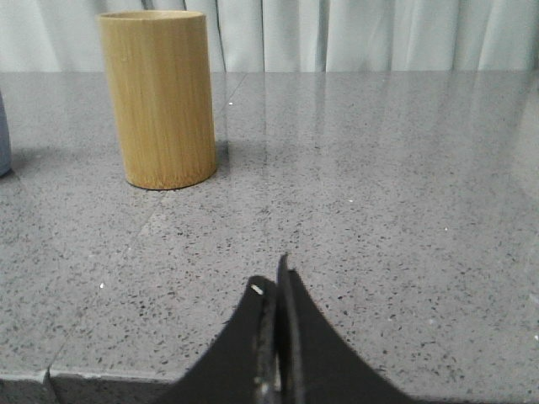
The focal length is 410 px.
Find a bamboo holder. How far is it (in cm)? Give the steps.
Pixel: (154, 50)
Opposite edges: (113, 103), (211, 95)
Size in the image = sqrt((211 - 113)^2 + (103 - 95)^2) = 98 px
True size: about 7.5 cm
Distance = focal length * true size / size in the image = 410 * 7.5 / 98 = 31.4 cm
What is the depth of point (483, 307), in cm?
21.5
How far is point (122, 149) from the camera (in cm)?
34.4
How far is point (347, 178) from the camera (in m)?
0.353
